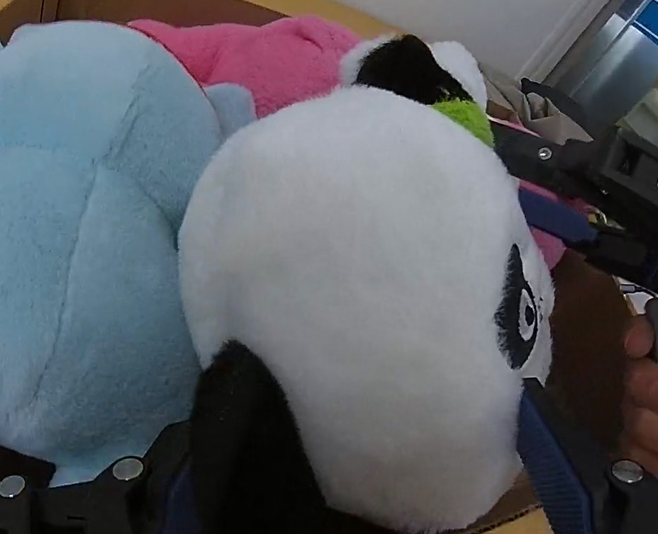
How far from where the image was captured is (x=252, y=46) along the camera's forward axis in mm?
230

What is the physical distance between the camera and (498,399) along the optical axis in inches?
3.91

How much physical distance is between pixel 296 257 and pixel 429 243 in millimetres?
30

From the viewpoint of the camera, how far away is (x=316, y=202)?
9.7 centimetres

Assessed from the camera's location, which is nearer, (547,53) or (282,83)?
(282,83)

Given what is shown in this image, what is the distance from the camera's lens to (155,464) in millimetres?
87

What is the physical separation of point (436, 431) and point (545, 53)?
105.5 centimetres

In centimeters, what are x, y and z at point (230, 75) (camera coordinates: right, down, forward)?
(-5.8, -10.8, 22.7)

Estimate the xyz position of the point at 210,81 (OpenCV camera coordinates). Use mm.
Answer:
(-71, -108, 234)

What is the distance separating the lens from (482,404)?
98 mm

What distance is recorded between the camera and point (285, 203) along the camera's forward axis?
0.099 meters

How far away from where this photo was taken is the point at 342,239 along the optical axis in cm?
9.7

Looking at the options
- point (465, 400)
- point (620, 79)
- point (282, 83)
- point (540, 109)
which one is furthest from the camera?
point (620, 79)

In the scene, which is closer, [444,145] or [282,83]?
[444,145]

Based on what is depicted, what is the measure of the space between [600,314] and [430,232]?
258 mm

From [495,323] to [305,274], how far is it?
4.7 centimetres

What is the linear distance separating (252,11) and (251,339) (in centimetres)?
29.6

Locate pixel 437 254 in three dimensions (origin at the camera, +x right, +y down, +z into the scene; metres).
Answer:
(0.024, -0.003, 0.097)

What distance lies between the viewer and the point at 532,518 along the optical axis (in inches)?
8.97

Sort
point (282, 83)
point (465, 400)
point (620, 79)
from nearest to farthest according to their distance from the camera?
point (465, 400)
point (282, 83)
point (620, 79)

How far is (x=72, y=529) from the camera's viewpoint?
0.225 feet

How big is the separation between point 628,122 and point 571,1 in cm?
30.9
